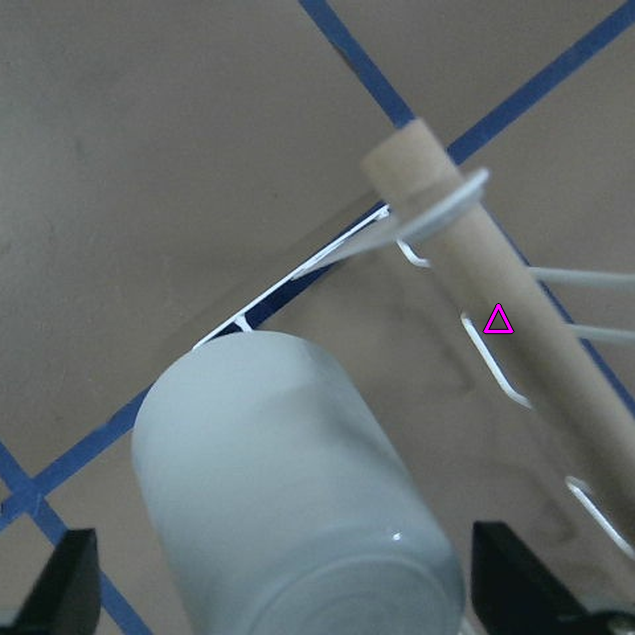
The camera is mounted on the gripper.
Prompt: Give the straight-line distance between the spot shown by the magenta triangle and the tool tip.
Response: The spot shown by the magenta triangle is located 0.08 m from the end effector's fingertips.

